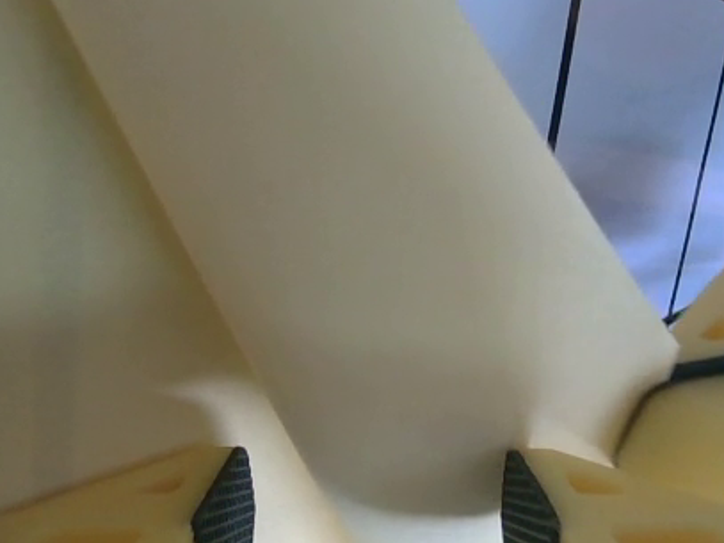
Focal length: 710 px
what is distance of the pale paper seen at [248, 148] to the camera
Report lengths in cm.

7.7 cm.

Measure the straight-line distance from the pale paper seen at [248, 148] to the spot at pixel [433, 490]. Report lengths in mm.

58 mm.

